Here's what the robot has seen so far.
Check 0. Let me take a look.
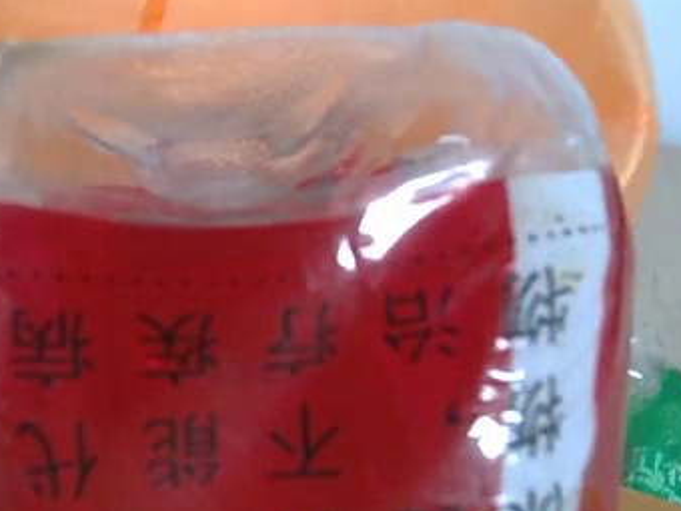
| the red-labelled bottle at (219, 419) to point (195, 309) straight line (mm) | 8 |
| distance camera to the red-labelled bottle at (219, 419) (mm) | 54 |
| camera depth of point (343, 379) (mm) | 56 |
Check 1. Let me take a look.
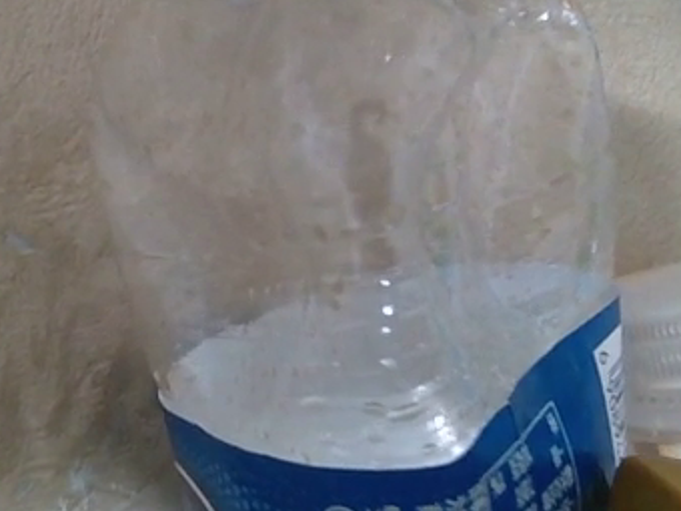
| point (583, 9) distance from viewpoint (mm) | 140 |
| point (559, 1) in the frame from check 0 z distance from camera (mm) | 304 |
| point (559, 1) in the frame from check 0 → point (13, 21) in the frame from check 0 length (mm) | 239 |
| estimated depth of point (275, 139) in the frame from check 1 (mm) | 119 |
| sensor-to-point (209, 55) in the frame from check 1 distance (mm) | 114 |
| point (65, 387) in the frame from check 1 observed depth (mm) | 109 |
